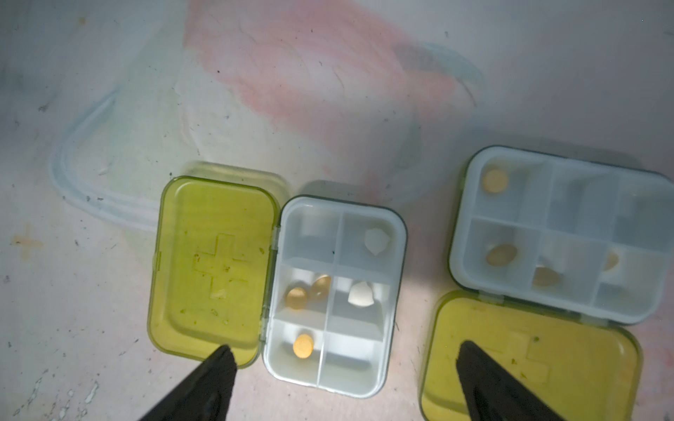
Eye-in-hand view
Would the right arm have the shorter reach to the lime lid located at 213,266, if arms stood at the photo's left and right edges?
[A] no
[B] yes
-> A
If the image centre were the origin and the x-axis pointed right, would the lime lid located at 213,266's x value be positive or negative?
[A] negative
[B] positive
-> A
